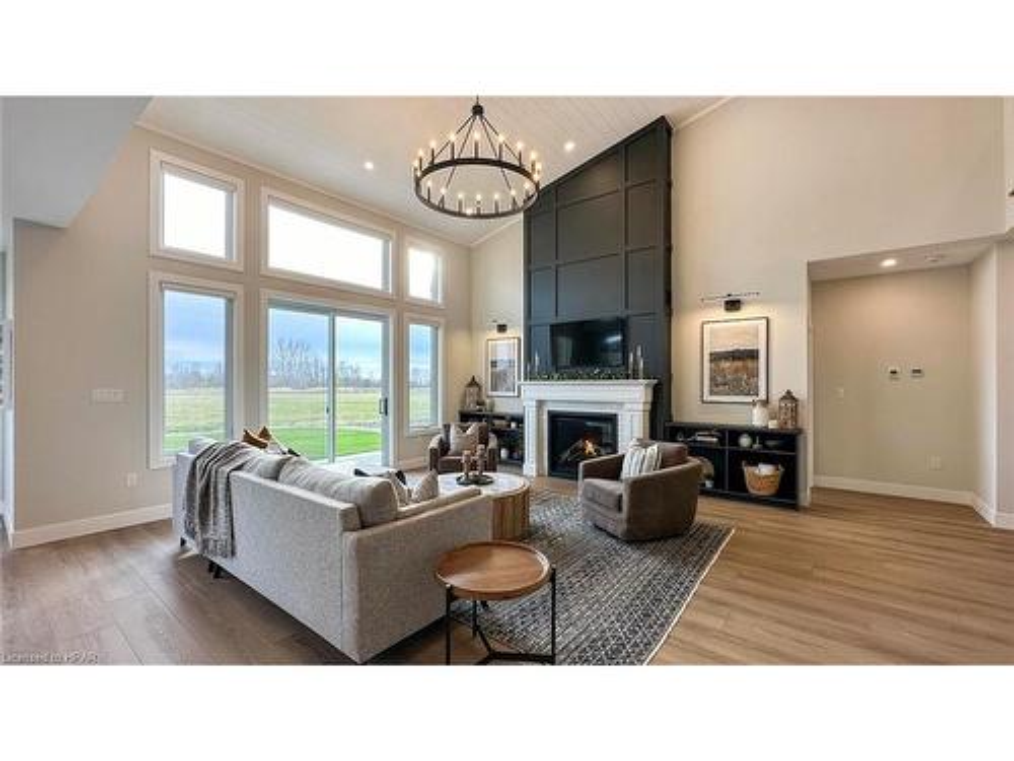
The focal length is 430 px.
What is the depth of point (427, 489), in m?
2.404
